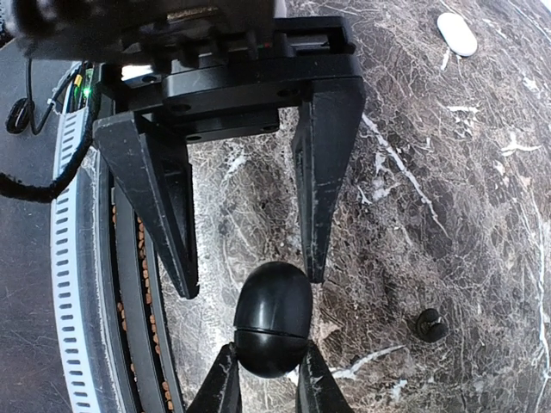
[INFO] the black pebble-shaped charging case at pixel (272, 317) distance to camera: 7.8 centimeters.
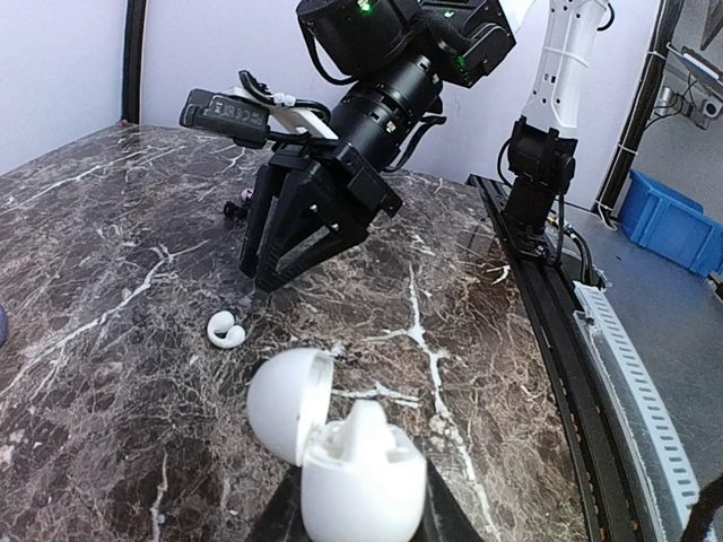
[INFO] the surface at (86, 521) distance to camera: 12.8 centimeters.
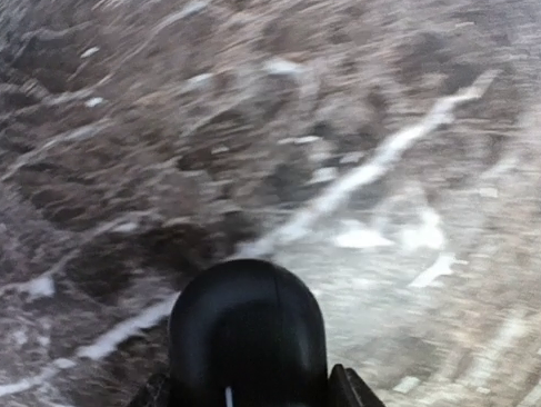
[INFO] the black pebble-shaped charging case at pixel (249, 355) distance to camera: 8.1 centimeters.
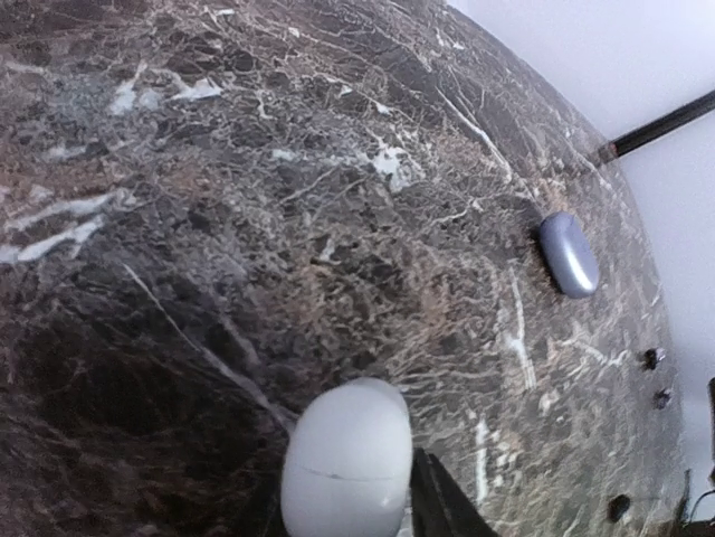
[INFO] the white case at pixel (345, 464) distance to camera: 6.0 centimeters.
